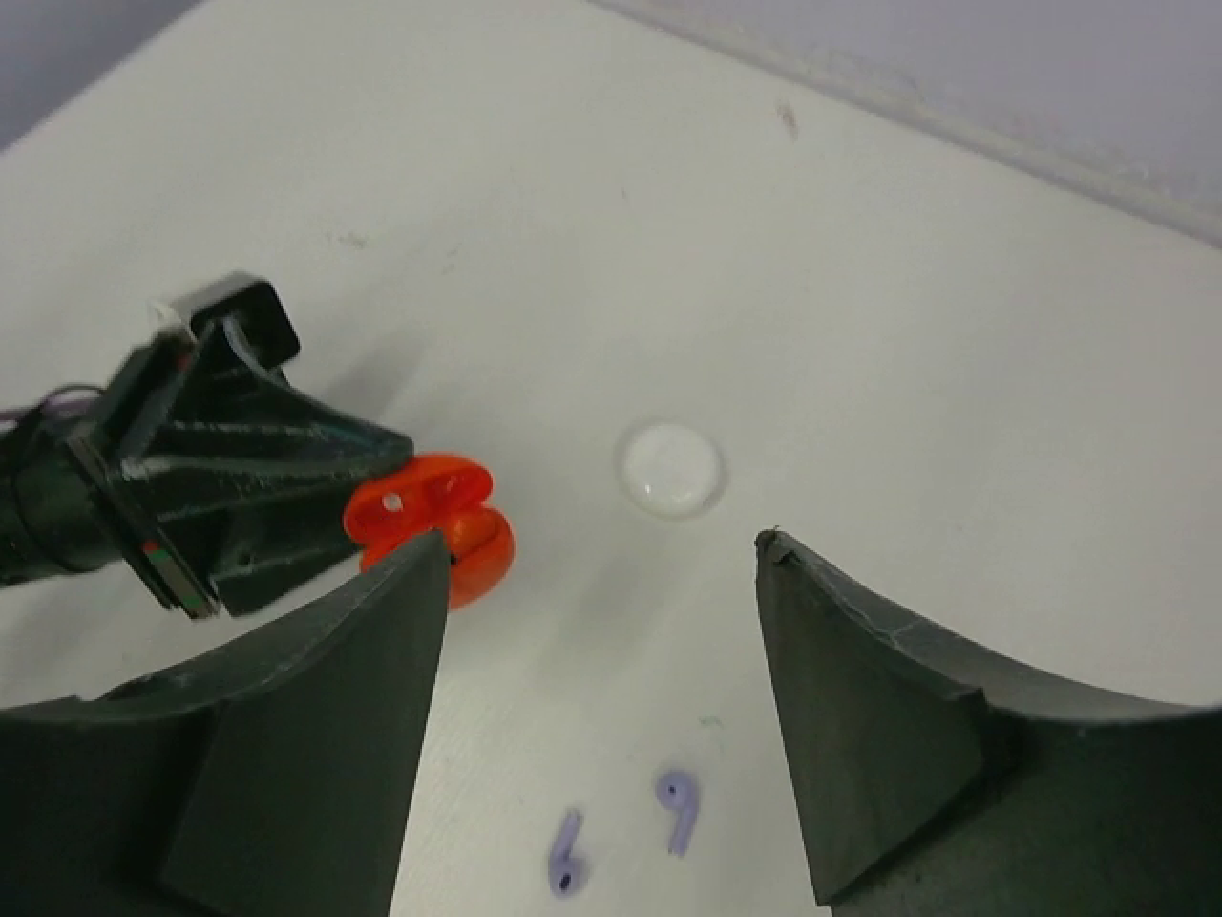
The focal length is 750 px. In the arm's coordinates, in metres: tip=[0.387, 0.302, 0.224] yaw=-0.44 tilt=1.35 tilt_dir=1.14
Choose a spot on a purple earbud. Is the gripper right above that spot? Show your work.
Purple earbud: at (676, 788)
Going straight down, the gripper lands at: (623, 705)
Offset right in the image ≈ 0.022 m
Offset up in the image ≈ -0.036 m
Image right, in the arm's axes = (cos(yaw), sin(yaw)) = (cos(-0.44), sin(-0.44)) = (0.905, -0.426)
Image up, in the arm's axes = (-sin(yaw), cos(yaw)) = (0.426, 0.905)
Move = offset right * image right + offset up * image up = 0.022 * (0.905, -0.426) + (-0.036) * (0.426, 0.905) = (0.005, -0.042) m
New position = tip + move = (0.387, 0.302) + (0.005, -0.042) = (0.392, 0.260) m
Distance to move = sqrt(0.005^2 + (-0.042)^2) = 0.042 m
Lined up (within 0.02 m)? 0.042 >= 0.02, so no
